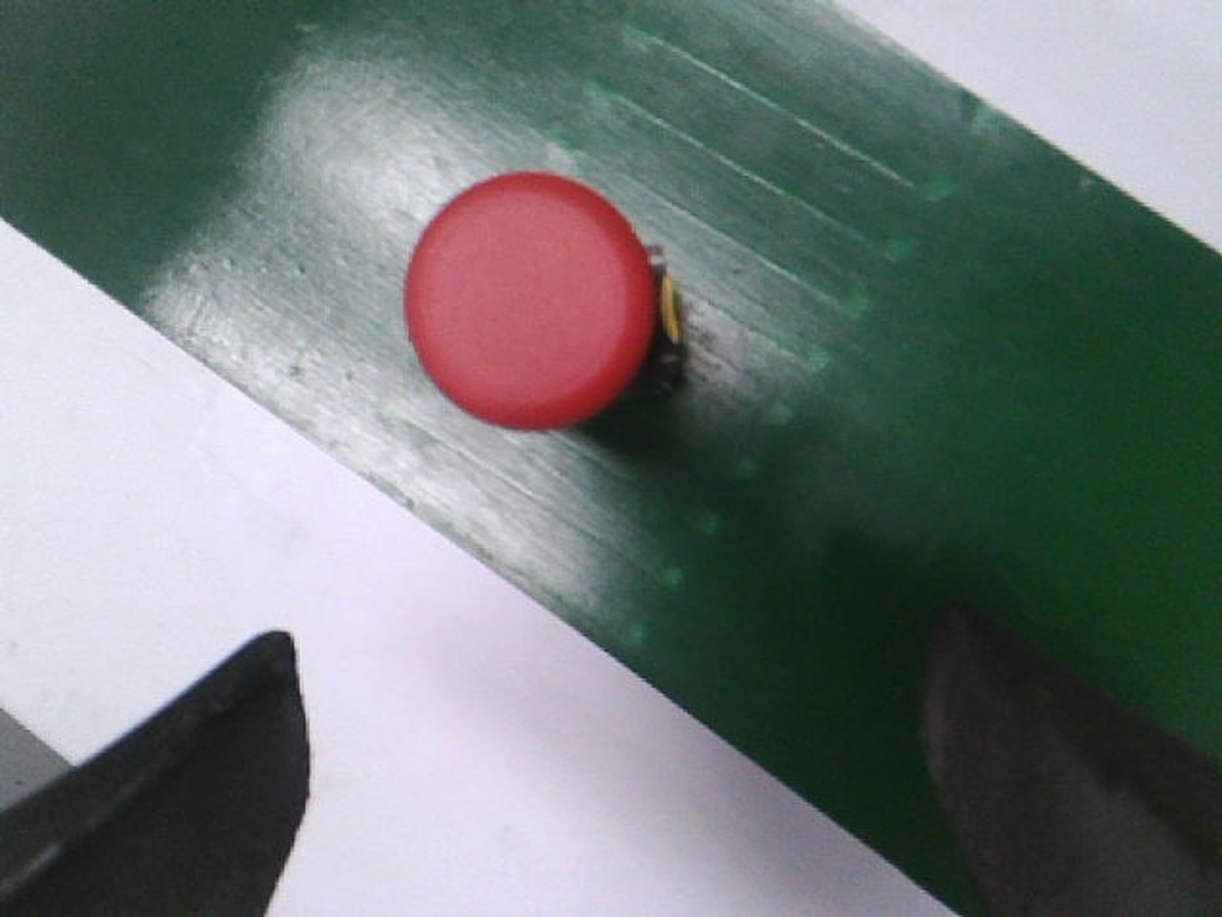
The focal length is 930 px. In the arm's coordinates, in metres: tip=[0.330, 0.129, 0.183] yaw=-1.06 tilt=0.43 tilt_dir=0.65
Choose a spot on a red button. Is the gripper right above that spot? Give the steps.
Red button: at (531, 297)
Spot straight below the gripper: (646, 609)
Offset right in the picture ≈ -0.010 m
Offset up in the picture ≈ 0.050 m
Picture right, in the arm's axes = (cos(yaw), sin(yaw)) = (cos(-1.06), sin(-1.06)) = (0.489, -0.872)
Picture up, in the arm's axes = (-sin(yaw), cos(yaw)) = (0.872, 0.489)
Move = offset right × picture right + offset up × picture up = -0.010 × (0.489, -0.872) + 0.050 × (0.872, 0.489) = (0.039, 0.033) m
New position = tip + move = (0.330, 0.129) + (0.039, 0.033) = (0.369, 0.162) m
Distance to move = √(0.039² + 0.033²) = 0.051 m
Lined up (within 0.02 m)? 0.051 ≥ 0.02, so no
